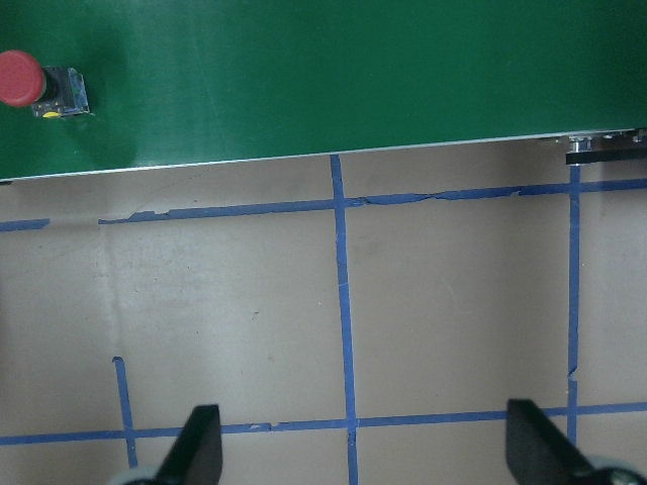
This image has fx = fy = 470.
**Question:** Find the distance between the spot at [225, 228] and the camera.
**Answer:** 488mm

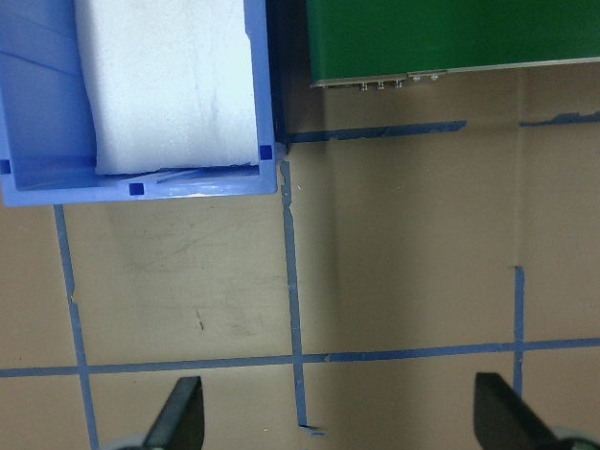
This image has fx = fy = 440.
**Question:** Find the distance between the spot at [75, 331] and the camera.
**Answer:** 492mm

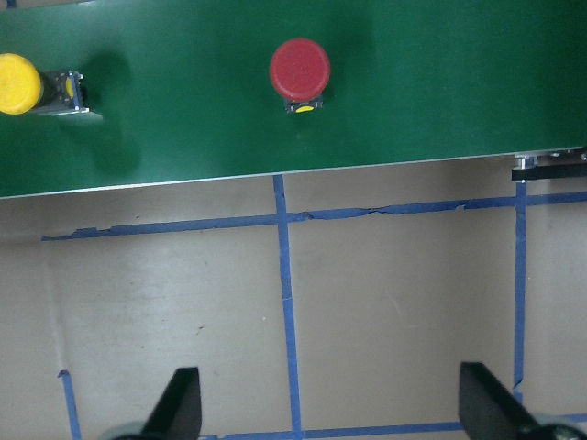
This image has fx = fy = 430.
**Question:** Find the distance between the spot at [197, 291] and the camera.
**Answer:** 447mm

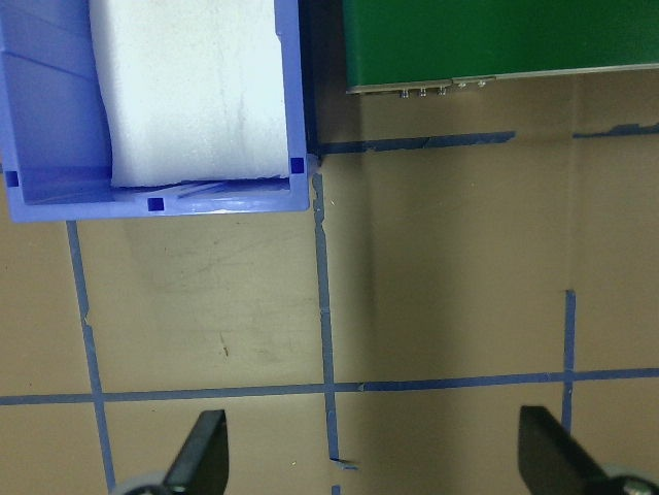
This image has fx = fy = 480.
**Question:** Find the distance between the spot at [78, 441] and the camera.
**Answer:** 508mm

